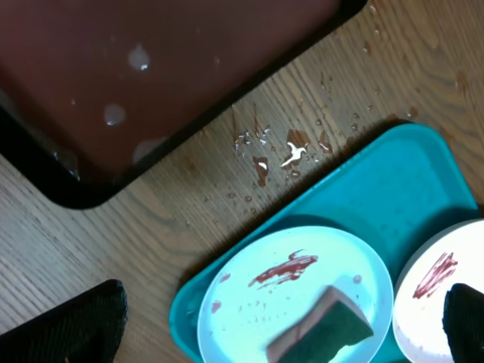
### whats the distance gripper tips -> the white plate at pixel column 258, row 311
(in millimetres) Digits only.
232

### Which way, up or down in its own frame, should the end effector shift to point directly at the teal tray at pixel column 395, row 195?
down

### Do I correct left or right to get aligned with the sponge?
right

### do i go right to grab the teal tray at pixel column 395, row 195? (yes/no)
Yes

